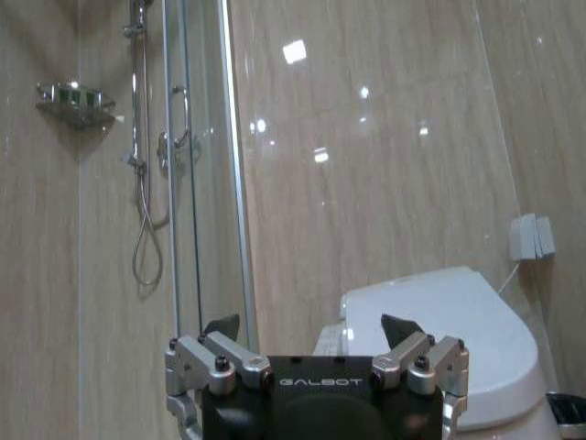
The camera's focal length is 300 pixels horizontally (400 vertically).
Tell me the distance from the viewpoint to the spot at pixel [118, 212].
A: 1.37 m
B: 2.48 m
A: 1.37 m
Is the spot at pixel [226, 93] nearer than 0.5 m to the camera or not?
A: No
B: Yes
A: No
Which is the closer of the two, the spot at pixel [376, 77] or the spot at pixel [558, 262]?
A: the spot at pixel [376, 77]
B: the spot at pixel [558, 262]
B: the spot at pixel [558, 262]
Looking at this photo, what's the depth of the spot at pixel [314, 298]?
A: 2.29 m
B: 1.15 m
B: 1.15 m
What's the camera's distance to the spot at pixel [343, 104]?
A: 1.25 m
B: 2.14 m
A: 1.25 m
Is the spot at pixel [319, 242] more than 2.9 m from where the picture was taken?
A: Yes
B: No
B: No
